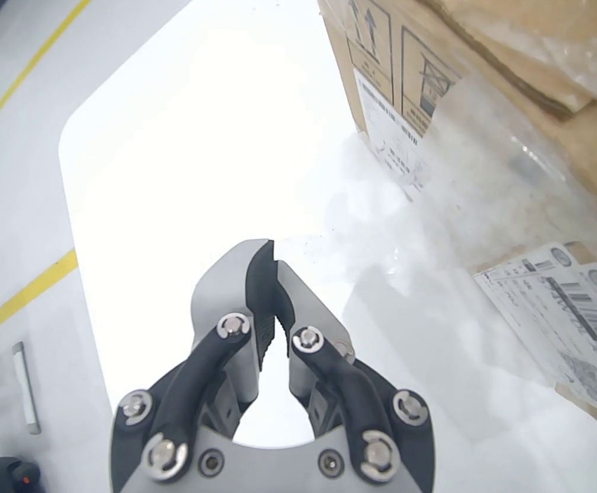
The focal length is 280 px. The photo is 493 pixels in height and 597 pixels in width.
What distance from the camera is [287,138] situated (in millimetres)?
267

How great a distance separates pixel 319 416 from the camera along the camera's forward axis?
0.273ft

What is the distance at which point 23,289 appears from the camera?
129.9 centimetres

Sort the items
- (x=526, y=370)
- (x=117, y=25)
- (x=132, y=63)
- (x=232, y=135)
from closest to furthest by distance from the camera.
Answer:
1. (x=526, y=370)
2. (x=232, y=135)
3. (x=132, y=63)
4. (x=117, y=25)

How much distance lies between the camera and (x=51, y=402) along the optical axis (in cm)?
114.4

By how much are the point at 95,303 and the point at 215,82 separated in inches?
11.66

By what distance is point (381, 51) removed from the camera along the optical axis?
10.8cm

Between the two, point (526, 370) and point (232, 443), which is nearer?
point (232, 443)

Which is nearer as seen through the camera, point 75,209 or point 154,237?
point 154,237

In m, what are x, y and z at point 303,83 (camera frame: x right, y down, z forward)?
(0.004, -0.152, 0.270)

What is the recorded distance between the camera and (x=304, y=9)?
27.9cm

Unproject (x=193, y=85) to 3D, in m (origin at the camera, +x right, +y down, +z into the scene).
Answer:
(-0.118, -0.182, 0.313)

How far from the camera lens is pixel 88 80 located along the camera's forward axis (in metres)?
1.325

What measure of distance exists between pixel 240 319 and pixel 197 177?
9.62 inches

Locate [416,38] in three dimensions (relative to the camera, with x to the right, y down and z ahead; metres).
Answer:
(0.034, -0.060, 0.084)

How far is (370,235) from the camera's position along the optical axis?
23.3 centimetres

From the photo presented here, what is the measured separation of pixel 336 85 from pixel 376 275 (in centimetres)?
17.1

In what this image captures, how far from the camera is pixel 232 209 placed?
0.906 feet

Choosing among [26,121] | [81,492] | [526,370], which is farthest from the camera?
[26,121]

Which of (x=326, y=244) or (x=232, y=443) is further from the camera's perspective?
(x=326, y=244)

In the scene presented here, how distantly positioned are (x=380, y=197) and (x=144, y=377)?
0.303 meters

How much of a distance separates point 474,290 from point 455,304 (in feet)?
0.053

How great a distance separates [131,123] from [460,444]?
18.17 inches
